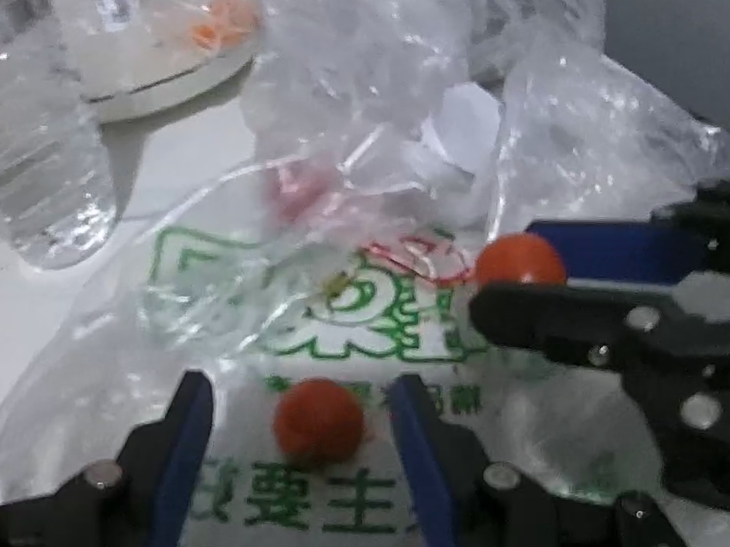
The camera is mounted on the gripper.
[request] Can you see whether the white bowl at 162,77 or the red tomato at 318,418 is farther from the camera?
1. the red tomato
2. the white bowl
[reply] 2.
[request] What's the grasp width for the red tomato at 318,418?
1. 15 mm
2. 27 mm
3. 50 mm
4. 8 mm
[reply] 2.
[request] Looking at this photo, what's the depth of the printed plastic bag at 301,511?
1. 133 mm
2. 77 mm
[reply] 1.
